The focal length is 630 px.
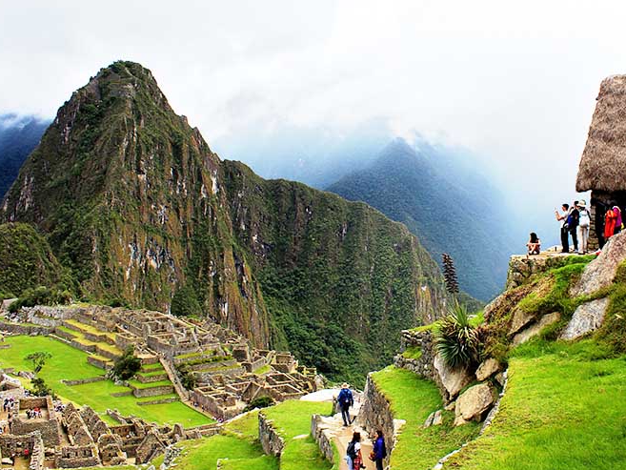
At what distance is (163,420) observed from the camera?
3823cm

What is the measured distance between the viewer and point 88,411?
30.3 metres

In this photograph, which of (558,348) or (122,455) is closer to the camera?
(558,348)

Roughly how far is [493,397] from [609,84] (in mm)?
8128

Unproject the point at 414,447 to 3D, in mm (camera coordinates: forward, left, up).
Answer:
(10475, -1709, -3559)

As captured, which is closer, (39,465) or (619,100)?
(619,100)

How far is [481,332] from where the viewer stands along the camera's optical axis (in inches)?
477

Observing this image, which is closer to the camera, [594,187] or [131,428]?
[594,187]

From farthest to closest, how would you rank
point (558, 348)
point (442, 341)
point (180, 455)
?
1. point (180, 455)
2. point (442, 341)
3. point (558, 348)

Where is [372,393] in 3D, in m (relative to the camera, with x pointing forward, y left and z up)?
(15.40, -1.45, -3.89)

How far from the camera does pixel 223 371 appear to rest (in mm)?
50819

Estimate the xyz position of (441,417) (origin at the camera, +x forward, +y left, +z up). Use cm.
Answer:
(1124, -232, -328)

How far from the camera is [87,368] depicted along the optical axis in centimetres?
5032

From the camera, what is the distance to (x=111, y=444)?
26171 millimetres

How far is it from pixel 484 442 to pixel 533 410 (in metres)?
0.87

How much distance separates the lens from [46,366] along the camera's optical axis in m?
48.3

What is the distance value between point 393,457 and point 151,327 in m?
54.0

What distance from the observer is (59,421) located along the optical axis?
1046 inches

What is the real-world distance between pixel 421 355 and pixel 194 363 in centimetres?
3841

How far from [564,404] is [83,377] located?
45.0 m

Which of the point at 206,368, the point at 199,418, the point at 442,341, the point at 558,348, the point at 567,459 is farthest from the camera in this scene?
the point at 206,368

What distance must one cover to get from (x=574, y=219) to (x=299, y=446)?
8.71m

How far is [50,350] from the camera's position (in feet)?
180
